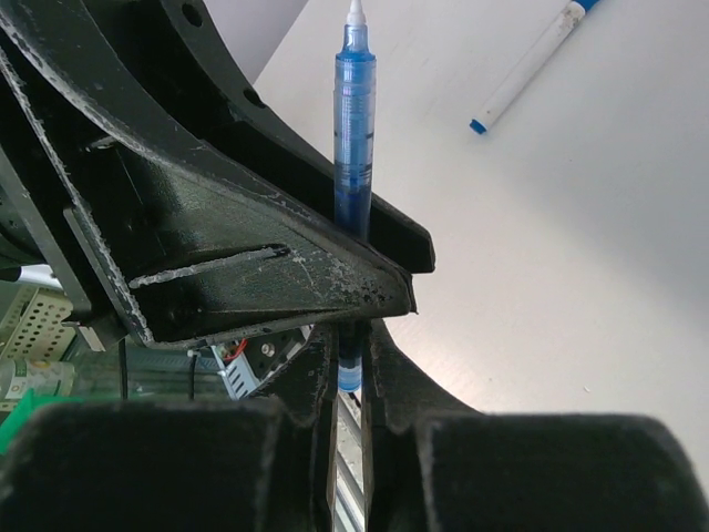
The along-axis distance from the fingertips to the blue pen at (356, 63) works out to 1.2 cm.
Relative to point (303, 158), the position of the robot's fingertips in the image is lower.
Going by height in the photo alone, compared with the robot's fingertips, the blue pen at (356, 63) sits higher.
